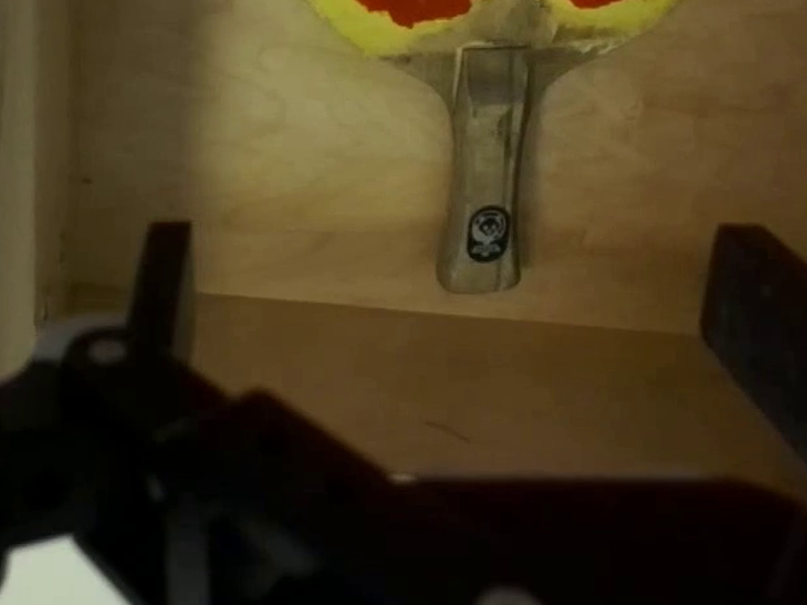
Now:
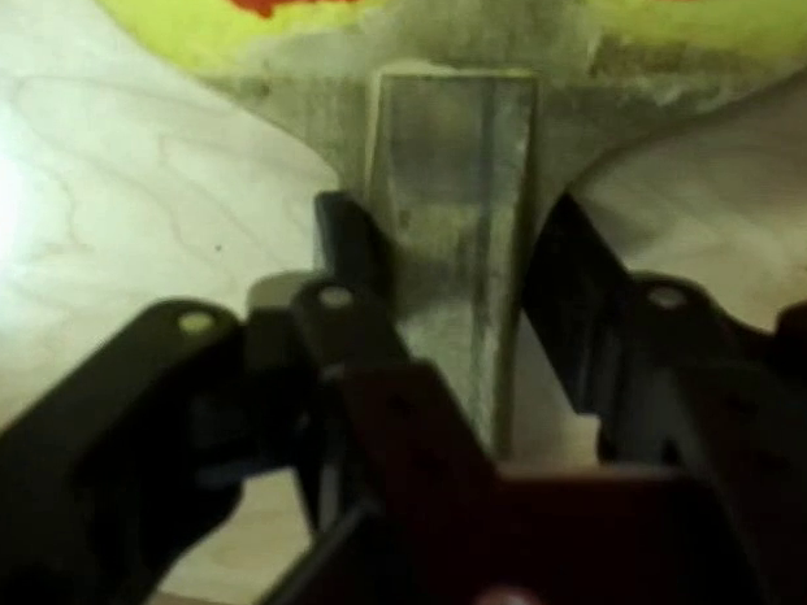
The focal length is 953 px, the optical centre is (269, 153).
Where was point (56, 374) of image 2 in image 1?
[263, 192]
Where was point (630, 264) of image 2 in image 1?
[552, 120]
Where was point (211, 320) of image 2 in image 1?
on the gripper
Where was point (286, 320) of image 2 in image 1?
on the gripper
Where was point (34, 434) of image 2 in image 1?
on the gripper
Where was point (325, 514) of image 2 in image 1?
on the gripper
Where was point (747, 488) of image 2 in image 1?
on the gripper
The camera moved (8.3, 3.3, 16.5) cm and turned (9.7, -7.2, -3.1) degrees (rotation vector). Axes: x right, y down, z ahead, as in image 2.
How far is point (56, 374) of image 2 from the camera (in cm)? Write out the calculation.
Match in image 1: (263, 192)
Lens distortion: small
Without the rotation = (263, 192) rotated by (-9.7, 7.2, 3.1) degrees = (378, 360)
Disparity in x = 378 - 56 = 322 px
Pixels from centre = 378 - 269 = 109 px
Depth = (focal length * move right - pixels from centre * move ahead) / disparity = (953 * 8.3 - 109 * 16.5) / 322 = (7909.9 - 1798.5) / 322 = 6111.4 / 322 = 19.0 cm
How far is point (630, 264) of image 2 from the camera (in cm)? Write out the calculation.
Match in image 1: (552, 120)
Lens distortion: small
Without the rotation = (552, 120) rotated by (-9.7, 7.2, 3.1) degrees = (689, 304)
Disparity in x = 689 - 630 = 59 px
Pixels from centre = 689 - 269 = 420 px
Depth = (focal length * move right - pixels from centre * move ahead) / disparity = (953 * 8.3 - 420 * 16.5) / 59 = (7909.9 - 6930) / 59 = 979.9 / 59 = 16.6 cm
